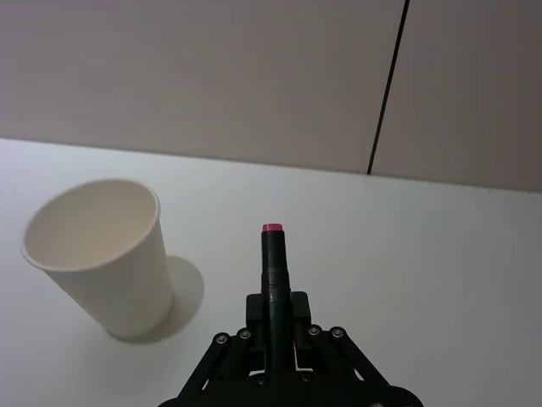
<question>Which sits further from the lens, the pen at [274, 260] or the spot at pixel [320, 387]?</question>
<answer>The pen at [274, 260]</answer>
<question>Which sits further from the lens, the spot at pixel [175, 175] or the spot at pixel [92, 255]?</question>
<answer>The spot at pixel [175, 175]</answer>
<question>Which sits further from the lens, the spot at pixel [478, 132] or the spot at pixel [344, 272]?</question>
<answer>The spot at pixel [478, 132]</answer>
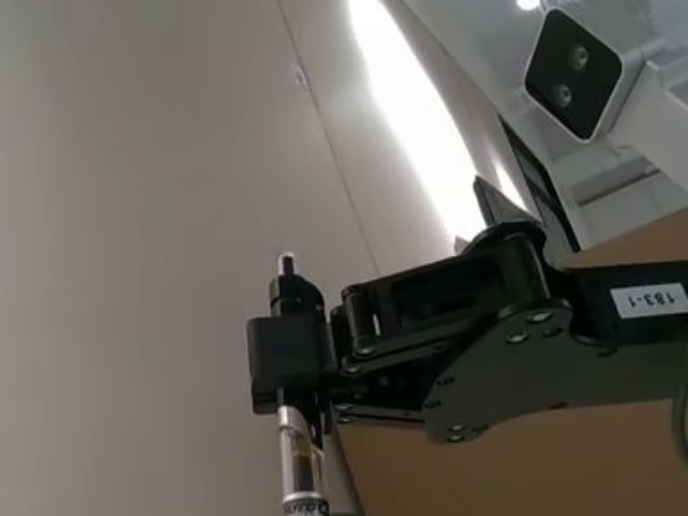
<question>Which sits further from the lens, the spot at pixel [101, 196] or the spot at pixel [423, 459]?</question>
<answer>The spot at pixel [423, 459]</answer>
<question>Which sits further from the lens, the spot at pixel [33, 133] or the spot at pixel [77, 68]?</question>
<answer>The spot at pixel [77, 68]</answer>
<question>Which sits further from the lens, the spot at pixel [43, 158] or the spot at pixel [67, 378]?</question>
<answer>The spot at pixel [43, 158]</answer>
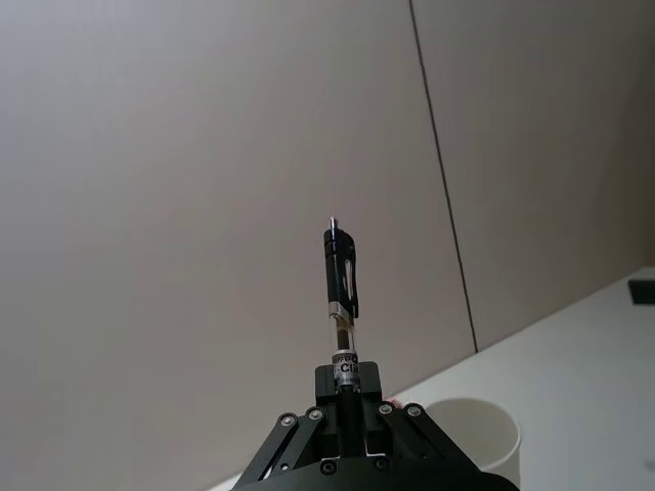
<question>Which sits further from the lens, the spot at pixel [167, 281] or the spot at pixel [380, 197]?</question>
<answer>The spot at pixel [380, 197]</answer>
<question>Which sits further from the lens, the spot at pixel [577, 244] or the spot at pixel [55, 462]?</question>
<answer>The spot at pixel [577, 244]</answer>
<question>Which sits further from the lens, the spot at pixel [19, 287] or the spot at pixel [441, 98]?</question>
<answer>The spot at pixel [441, 98]</answer>
